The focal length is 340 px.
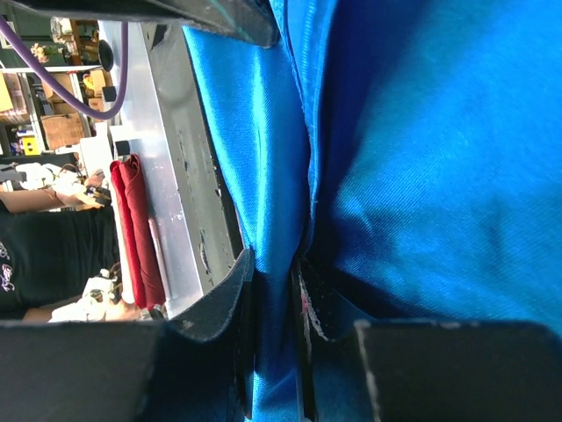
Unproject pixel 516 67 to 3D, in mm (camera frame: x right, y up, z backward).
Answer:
(43, 26, -61)

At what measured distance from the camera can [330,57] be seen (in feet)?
0.325

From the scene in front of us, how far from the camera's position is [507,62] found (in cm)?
6.2

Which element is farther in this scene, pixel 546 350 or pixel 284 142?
pixel 284 142

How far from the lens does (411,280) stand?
9.5 centimetres

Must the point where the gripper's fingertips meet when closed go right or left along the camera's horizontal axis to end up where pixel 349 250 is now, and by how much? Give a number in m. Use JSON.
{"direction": "right", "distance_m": 0.025}

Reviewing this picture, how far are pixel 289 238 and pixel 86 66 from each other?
4281mm

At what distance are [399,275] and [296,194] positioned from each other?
0.041 meters

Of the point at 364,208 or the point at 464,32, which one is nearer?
the point at 464,32

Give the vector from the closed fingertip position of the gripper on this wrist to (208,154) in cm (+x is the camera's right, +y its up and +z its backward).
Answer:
(-4.8, 6.1, -9.1)

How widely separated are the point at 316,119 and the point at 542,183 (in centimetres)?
6.3

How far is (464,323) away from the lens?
0.035m

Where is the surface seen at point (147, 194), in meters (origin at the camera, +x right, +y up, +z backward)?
(-0.224, 0.029, -0.581)

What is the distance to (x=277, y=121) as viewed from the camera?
4.29 inches

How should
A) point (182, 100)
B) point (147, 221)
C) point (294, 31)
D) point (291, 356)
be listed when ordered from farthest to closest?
point (147, 221) > point (182, 100) > point (291, 356) > point (294, 31)

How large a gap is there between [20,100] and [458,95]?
404.5 centimetres

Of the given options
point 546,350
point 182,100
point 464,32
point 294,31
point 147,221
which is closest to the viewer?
point 546,350

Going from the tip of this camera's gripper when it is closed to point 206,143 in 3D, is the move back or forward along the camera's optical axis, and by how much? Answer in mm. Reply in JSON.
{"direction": "forward", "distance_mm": 90}

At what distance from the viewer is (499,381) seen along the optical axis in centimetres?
3.1

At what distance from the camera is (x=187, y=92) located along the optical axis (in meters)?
0.248

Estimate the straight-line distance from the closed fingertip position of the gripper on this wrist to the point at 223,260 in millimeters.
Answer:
119

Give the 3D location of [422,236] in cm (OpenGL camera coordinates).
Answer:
(3.7, -0.6, -8.8)

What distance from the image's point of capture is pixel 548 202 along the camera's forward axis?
6.2cm

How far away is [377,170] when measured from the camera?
0.096 meters

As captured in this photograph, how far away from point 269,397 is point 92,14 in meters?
0.140

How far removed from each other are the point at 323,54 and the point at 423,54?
0.031 meters

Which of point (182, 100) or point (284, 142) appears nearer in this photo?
point (284, 142)
